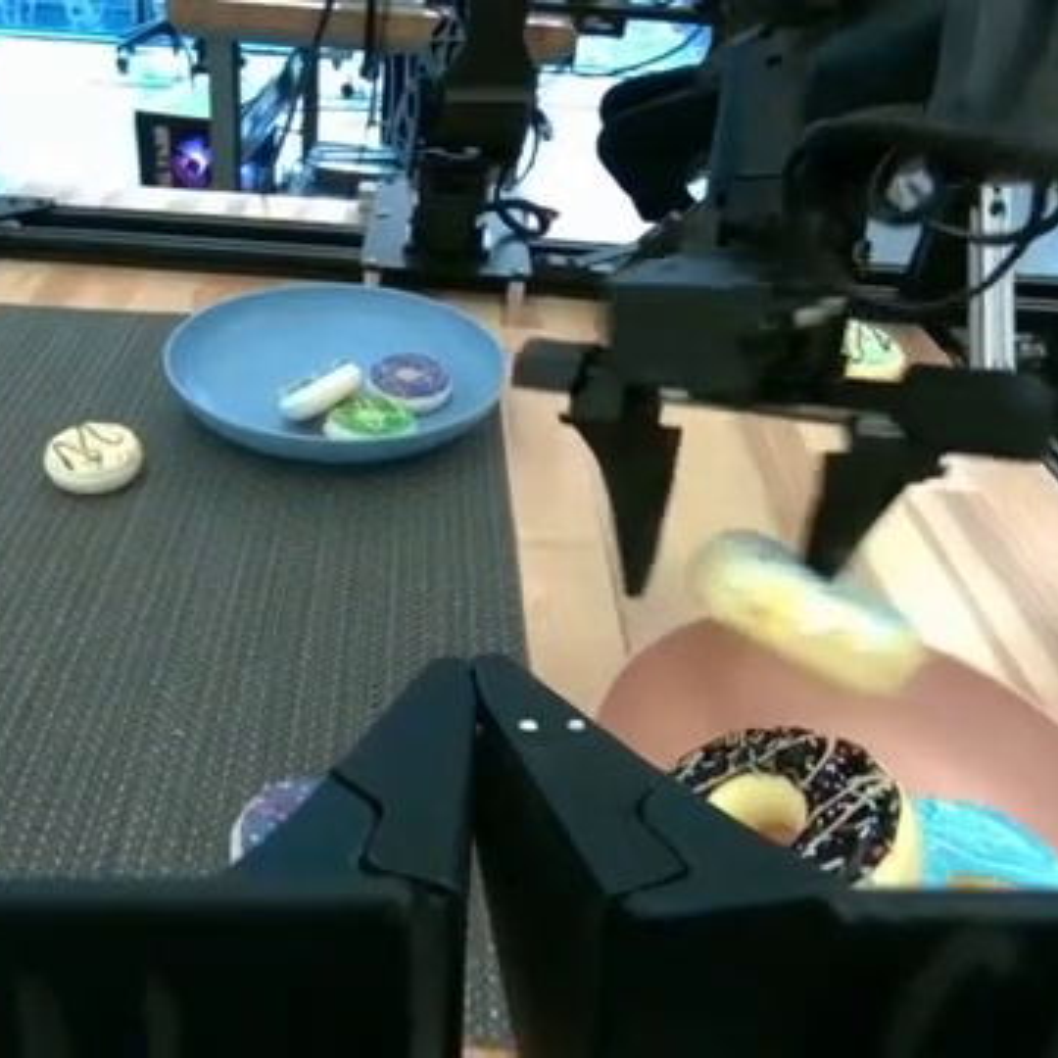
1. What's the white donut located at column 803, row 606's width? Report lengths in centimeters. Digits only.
3.1
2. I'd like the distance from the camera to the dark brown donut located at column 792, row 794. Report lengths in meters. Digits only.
0.293
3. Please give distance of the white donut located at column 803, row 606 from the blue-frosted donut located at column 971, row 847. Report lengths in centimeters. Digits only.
9.0
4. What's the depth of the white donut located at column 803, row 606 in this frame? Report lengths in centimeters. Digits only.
32.9
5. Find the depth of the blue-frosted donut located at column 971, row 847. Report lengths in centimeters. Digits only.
29.8
